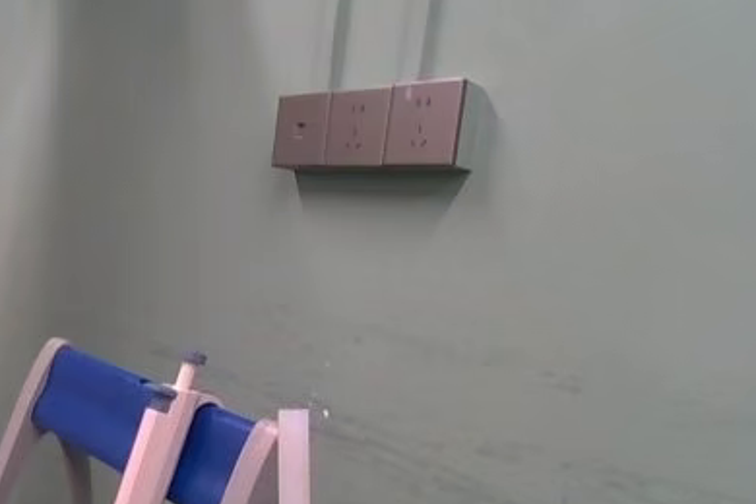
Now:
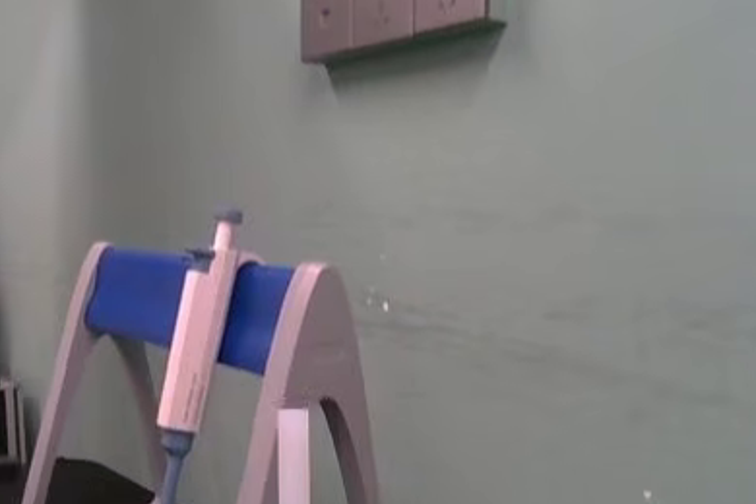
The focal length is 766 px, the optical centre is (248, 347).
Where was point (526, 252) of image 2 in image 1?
[466, 389]
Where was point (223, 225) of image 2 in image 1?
[187, 366]
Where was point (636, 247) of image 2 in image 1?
[568, 403]
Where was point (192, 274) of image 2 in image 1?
[151, 413]
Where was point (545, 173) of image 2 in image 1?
[492, 318]
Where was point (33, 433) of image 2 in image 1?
out of view
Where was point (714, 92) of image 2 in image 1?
[652, 275]
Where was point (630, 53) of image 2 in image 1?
[581, 224]
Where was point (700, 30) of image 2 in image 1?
[645, 217]
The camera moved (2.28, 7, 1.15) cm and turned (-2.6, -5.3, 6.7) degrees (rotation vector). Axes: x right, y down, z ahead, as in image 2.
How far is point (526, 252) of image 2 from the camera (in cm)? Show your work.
Match in image 1: (466, 389)
Lens distortion: small
With the camera's turn undone = (466, 389) rotated by (2.6, 5.3, -6.7) degrees = (546, 324)
Parallax in y = 324 - 252 = 72 px
Pixels from centre = 324 - 347 = -23 px
Depth = (focal length * move down - pixels from centre * move ahead) / parallax = (766 * 7 - (-23) * 1.15) / 72 = (5362 - (-26.45)) / 72 = 5388.45 / 72 = 74.8 cm
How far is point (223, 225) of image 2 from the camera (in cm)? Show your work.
Match in image 1: (187, 366)
Lens distortion: small
With the camera's turn undone = (187, 366) rotated by (2.6, 5.3, -6.7) degrees = (258, 334)
Parallax in y = 334 - 225 = 109 px
Pixels from centre = 334 - 347 = -13 px
Depth = (focal length * move down - pixels from centre * move ahead) / parallax = (766 * 7 - (-13) * 1.15) / 109 = (5362 - (-14.95)) / 109 = 5376.95 / 109 = 49.3 cm
